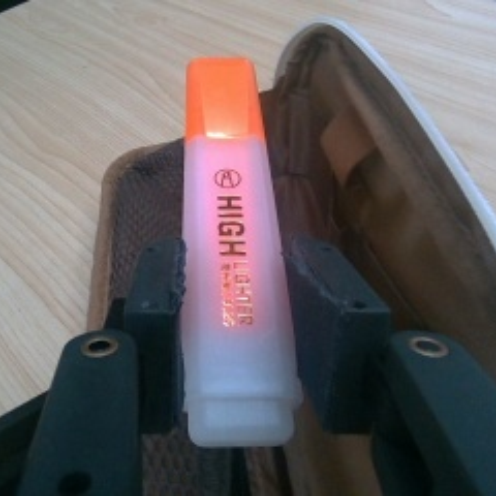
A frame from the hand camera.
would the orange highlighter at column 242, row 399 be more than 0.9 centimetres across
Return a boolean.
True
